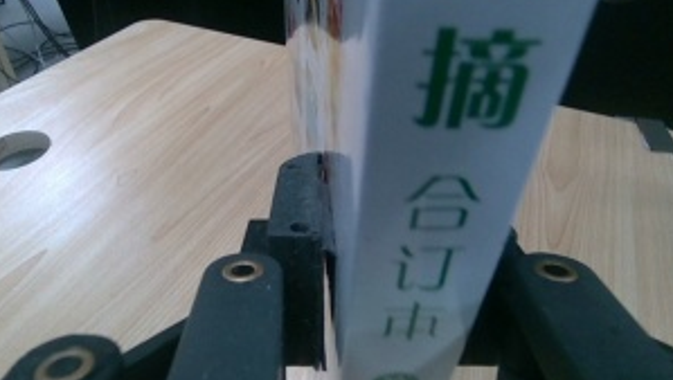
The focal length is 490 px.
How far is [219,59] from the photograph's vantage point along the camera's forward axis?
0.477m

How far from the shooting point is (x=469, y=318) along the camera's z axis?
0.229ft

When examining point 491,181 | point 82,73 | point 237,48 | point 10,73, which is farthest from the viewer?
point 10,73

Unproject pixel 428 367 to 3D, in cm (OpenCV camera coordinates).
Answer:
(1.4, 2.7, 7.7)

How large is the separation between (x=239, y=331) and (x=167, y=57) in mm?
469

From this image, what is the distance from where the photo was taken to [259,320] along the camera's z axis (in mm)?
63

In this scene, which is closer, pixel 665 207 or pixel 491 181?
pixel 491 181

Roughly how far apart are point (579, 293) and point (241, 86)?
404 mm

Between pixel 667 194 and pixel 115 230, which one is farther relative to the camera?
pixel 667 194

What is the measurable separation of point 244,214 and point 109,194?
0.311ft

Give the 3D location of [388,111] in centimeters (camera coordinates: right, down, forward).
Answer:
(0.5, -0.8, 4.8)

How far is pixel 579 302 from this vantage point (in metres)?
0.067

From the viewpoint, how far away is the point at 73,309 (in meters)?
0.256

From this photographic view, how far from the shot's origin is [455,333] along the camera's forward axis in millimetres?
72

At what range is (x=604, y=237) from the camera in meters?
0.313

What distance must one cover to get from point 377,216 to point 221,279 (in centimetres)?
2.7

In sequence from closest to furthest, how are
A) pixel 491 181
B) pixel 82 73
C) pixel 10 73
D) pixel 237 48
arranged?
pixel 491 181 < pixel 82 73 < pixel 237 48 < pixel 10 73

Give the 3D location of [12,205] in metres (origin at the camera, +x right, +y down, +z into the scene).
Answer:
(-0.214, 0.010, 0.312)

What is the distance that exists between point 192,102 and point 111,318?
0.216 m

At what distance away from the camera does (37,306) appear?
0.838 ft

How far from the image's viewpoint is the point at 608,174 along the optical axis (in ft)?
1.182

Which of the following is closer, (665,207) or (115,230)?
(115,230)

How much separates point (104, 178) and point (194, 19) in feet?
4.465
